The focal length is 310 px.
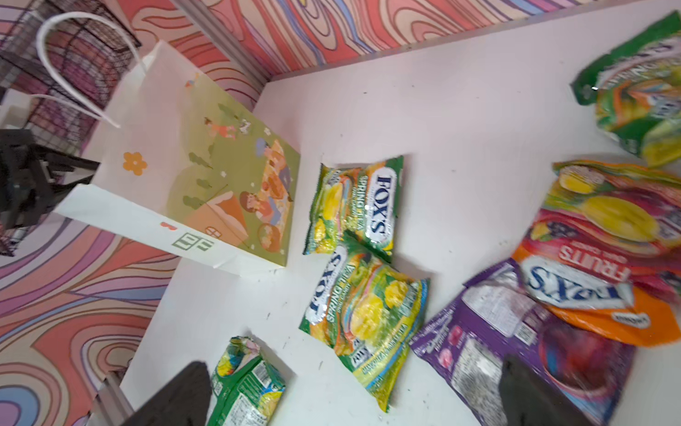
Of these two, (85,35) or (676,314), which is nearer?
(676,314)

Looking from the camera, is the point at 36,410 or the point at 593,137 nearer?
the point at 593,137

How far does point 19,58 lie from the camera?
1.645 ft

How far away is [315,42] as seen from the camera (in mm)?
665

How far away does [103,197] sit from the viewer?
32.9 centimetres

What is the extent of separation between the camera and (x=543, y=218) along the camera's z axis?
28.2 cm

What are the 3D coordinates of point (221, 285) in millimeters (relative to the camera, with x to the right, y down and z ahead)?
(-215, 122, 572)

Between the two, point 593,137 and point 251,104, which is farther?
point 251,104

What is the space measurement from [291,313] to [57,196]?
1.000ft

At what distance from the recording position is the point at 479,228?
34.5 centimetres

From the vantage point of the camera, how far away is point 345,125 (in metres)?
0.553

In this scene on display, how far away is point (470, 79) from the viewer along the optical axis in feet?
1.425

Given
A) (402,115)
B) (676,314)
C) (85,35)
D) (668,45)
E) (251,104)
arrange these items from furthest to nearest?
(251,104)
(85,35)
(402,115)
(668,45)
(676,314)

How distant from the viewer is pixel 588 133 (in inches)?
12.51

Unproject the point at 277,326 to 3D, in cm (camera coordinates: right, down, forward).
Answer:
(-9.2, 15.4, 46.0)

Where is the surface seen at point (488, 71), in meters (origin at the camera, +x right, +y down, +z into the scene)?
(0.208, -0.187, 0.422)

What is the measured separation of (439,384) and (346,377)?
111 mm

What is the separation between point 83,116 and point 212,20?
0.337m

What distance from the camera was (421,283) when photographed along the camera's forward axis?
337mm

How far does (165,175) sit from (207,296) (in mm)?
279

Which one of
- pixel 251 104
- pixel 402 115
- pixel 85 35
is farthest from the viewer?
pixel 251 104

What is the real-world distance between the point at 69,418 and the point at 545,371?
844 millimetres

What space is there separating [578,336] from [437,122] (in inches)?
11.52
